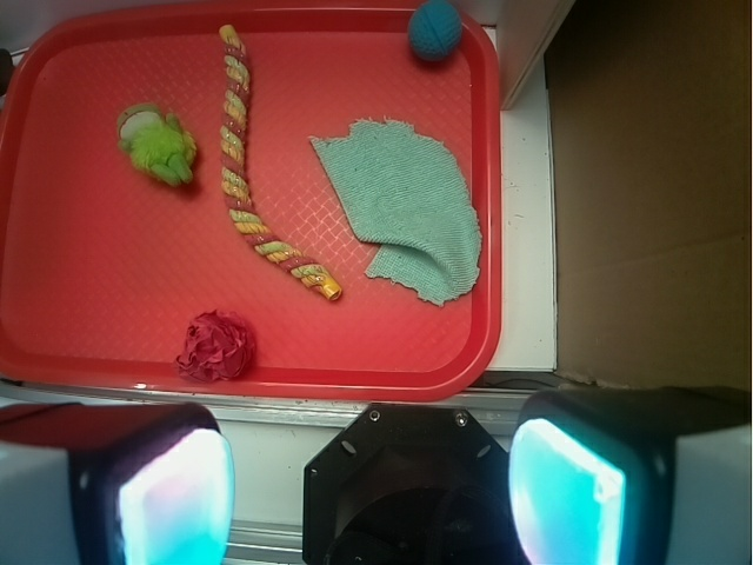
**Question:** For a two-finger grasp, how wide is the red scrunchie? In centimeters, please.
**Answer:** 4.6

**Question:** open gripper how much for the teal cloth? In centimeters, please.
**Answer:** 9.1

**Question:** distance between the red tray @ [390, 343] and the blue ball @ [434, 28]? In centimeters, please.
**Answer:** 23.3

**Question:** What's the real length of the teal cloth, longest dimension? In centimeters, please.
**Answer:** 14.8

